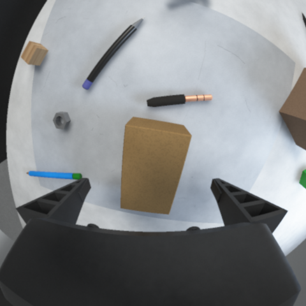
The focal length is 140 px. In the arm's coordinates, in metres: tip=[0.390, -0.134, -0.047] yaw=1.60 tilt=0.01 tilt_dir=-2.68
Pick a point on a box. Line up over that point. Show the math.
Box: pixel (152, 164)
Spot straight below the gripper: (151, 165)
Offset right in the image ≈ 0.001 m
Offset up in the image ≈ 0.001 m
Image right, in the arm's axes = (cos(yaw), sin(yaw)) = (cos(1.60), sin(1.60)) = (-0.029, 1.000)
Image up, in the arm's axes = (-sin(yaw), cos(yaw)) = (-1.000, -0.029)
Move = offset right × image right + offset up × image up = 0.001 × (-0.029, 1.000) + 0.001 × (-1.000, -0.029) = (-0.001, 0.001) m
New position = tip + move = (0.390, -0.134) + (-0.001, 0.001) = (0.389, -0.133) m
Length of the move = √((-0.001)² + 0.001²) = 0.001 m
Lined up before moving (within 0.02 m)? 0.001 < 0.02, so yes
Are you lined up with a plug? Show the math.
Plug: pixel (176, 99)
Spot straight below the gripper: (151, 165)
Offset right in the image ≈ 0.024 m
Offset up in the image ≈ 0.055 m
Image right, in the arm's axes = (cos(yaw), sin(yaw)) = (cos(1.60), sin(1.60)) = (-0.029, 1.000)
Image up, in the arm's axes = (-sin(yaw), cos(yaw)) = (-1.000, -0.029)
Move = offset right × image right + offset up × image up = 0.024 × (-0.029, 1.000) + 0.055 × (-1.000, -0.029) = (-0.056, 0.022) m
New position = tip + move = (0.390, -0.134) + (-0.056, 0.022) = (0.334, -0.112) m
Length of the move = √((-0.056)² + 0.022²) = 0.060 m
Lined up (within 0.02 m)? 0.060 ≥ 0.02, so no
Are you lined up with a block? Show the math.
Block: pixel (34, 53)
Spot straight below the gripper: (151, 165)
Offset right in the image ≈ -0.136 m
Offset up in the image ≈ 0.128 m
Image right, in the arm's axes = (cos(yaw), sin(yaw)) = (cos(1.60), sin(1.60)) = (-0.029, 1.000)
Image up, in the arm's axes = (-sin(yaw), cos(yaw)) = (-1.000, -0.029)
Move = offset right × image right + offset up × image up = -0.136 × (-0.029, 1.000) + 0.128 × (-1.000, -0.029) = (-0.124, -0.140) m
New position = tip + move = (0.390, -0.134) + (-0.124, -0.140) = (0.266, -0.274) m
Length of the move = √((-0.124)² + (-0.140)²) = 0.187 m
Lined up (within 0.02 m)? 0.187 ≥ 0.02, so no
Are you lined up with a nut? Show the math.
Nut: pixel (58, 120)
Spot straight below the gripper: (151, 165)
Offset right in the image ≈ -0.116 m
Offset up in the image ≈ 0.039 m
Image right, in the arm's axes = (cos(yaw), sin(yaw)) = (cos(1.60), sin(1.60)) = (-0.029, 1.000)
Image up, in the arm's axes = (-sin(yaw), cos(yaw)) = (-1.000, -0.029)
Move = offset right × image right + offset up × image up = -0.116 × (-0.029, 1.000) + 0.039 × (-1.000, -0.029) = (-0.036, -0.117) m
New position = tip + move = (0.390, -0.134) + (-0.036, -0.117) = (0.354, -0.251) m
Length of the move = √((-0.036)² + (-0.117)²) = 0.122 m
Lined up (within 0.02 m)? 0.122 ≥ 0.02, so no
